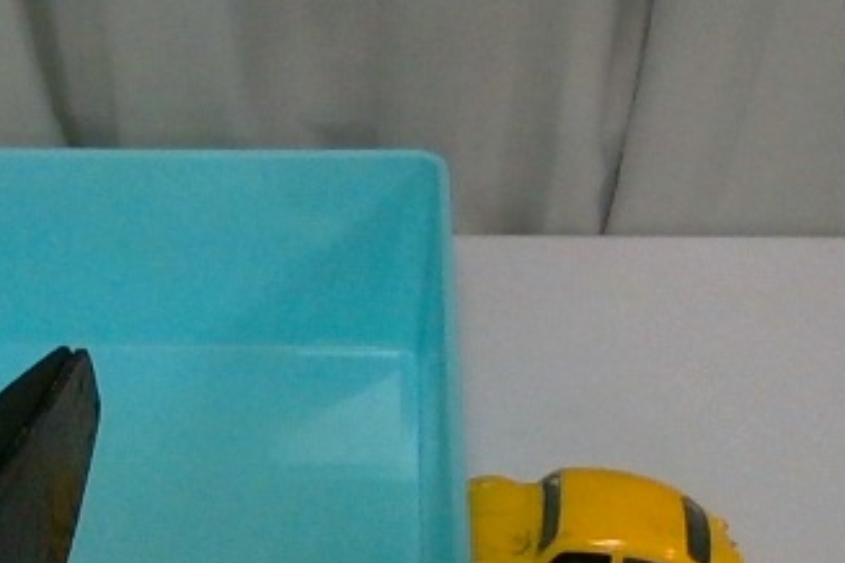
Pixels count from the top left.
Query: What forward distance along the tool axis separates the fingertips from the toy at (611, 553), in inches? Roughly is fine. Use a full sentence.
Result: Along the tool axis, the toy at (611, 553) sits beyond the tool tip by 6 inches.
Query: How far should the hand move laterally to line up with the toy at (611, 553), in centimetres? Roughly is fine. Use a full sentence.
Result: Lining my fingers up with the toy at (611, 553) takes a sideways move of 6 centimetres right.
